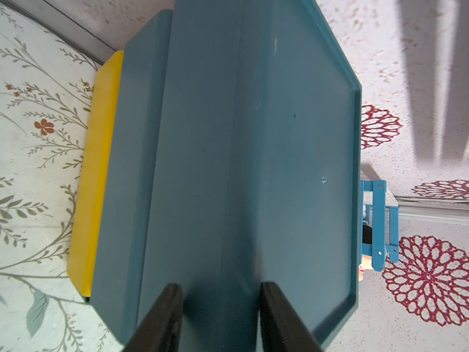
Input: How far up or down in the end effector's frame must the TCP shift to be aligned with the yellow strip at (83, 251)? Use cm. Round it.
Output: 5 centimeters down.
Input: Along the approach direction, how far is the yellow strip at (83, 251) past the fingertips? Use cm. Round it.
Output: About 7 centimeters.
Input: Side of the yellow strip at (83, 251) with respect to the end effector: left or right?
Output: Left.
